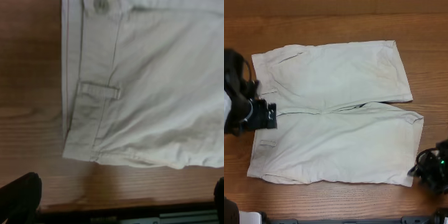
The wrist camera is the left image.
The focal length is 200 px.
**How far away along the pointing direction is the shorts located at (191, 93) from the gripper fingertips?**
20.7 centimeters.

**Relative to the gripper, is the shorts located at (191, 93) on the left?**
No.

